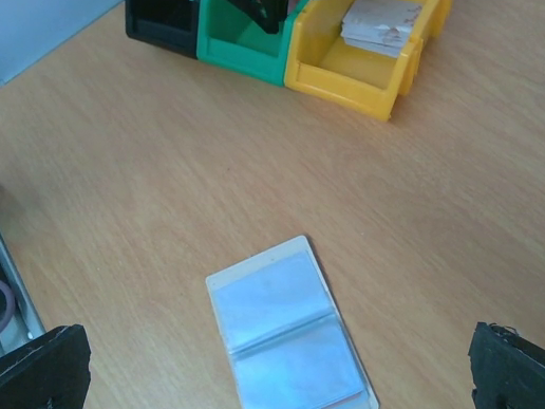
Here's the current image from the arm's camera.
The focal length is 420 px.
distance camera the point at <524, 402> The depth is 7.4 centimeters.
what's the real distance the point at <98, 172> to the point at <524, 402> About 48.5 centimeters.
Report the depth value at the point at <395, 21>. 46.0 centimeters or so.
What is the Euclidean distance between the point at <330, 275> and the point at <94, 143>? Just about 33.0 centimeters.
